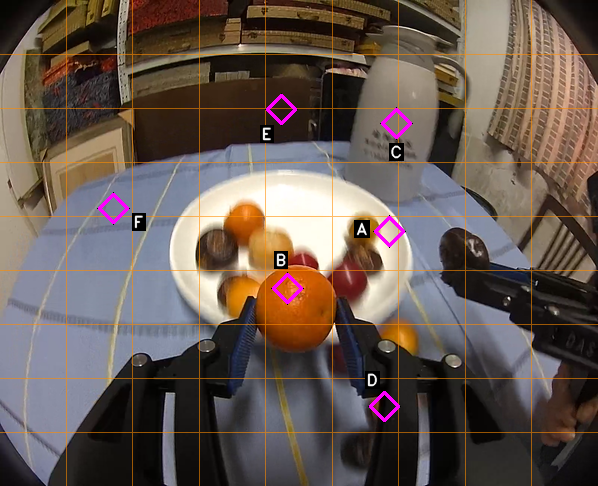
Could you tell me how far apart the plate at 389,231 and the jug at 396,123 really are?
0.165 m.
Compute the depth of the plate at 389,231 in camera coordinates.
0.260 m.
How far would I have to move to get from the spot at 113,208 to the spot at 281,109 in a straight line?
0.875 m.
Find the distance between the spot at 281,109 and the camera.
0.927 m.
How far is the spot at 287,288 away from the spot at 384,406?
0.068 m.
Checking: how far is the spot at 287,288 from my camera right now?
0.107 m.
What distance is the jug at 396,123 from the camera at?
0.276 m.
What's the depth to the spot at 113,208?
0.309 m.
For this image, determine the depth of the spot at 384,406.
0.053 m.
